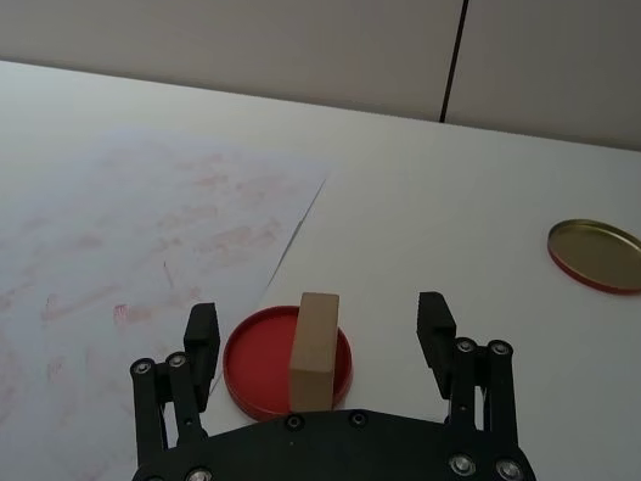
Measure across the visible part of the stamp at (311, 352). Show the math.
Real size ≈ 1.8 cm
Endpoints: (292, 351), (334, 354)
Size in the image = √((334 - 292)² + (354 - 351)²) = 42 px
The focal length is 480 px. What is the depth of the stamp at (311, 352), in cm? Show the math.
Depth = focal length × real size / size in the image = 480 × 1.8 / 42 = 20.6 cm
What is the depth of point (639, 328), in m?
0.271
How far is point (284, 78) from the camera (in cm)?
48.3
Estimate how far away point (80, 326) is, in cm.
26.3
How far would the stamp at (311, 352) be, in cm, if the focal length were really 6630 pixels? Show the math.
Depth = focal length × real size / size in the image = 6630 × 1.8 / 42 = 284.1 cm
